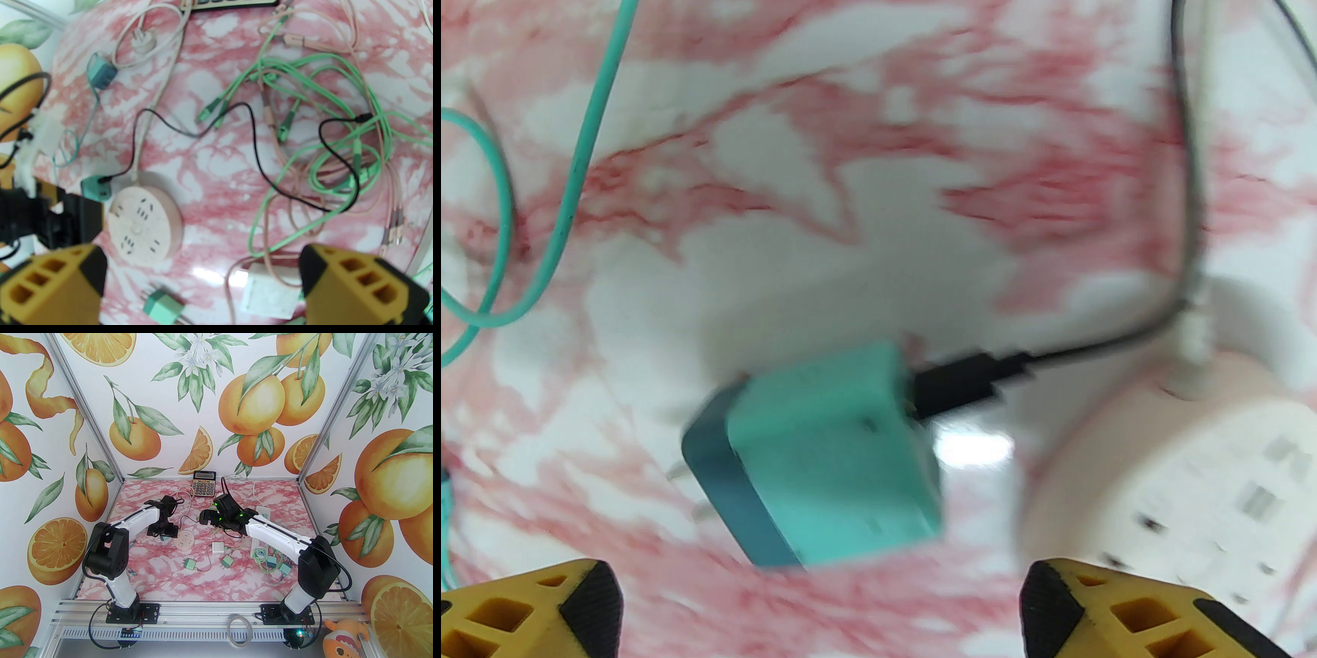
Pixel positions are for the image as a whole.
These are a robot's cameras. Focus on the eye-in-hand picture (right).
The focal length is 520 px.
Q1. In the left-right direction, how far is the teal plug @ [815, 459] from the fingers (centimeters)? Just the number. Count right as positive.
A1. 0.5

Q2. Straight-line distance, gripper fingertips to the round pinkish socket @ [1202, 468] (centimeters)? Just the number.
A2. 9.0

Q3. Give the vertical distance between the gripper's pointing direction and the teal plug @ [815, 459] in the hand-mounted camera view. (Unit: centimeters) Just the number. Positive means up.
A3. 2.2

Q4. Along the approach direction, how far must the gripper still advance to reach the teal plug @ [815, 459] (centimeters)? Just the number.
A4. 1.1

